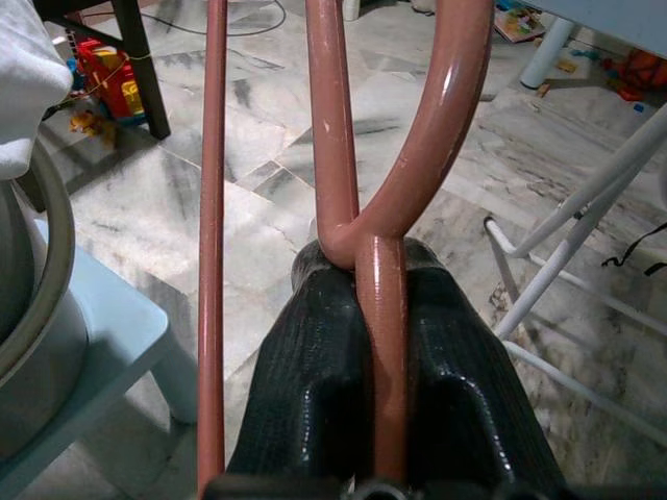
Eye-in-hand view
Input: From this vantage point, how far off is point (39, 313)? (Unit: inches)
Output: Relative to the camera, point (39, 313) sits at a depth of 12.4 in.
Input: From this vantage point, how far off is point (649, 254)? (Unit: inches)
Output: Relative to the camera, point (649, 254) sits at a depth of 42.0 in.
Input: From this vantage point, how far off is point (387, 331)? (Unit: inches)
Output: Relative to the camera, point (387, 331) sits at a depth of 2.5 in.
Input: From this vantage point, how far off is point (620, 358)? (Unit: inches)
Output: Relative to the camera, point (620, 358) sits at a depth of 34.1 in.
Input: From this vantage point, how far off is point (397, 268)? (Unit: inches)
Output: Relative to the camera, point (397, 268) sits at a depth of 2.7 in.
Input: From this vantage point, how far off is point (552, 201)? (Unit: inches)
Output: Relative to the camera, point (552, 201) sits at a depth of 45.4 in.
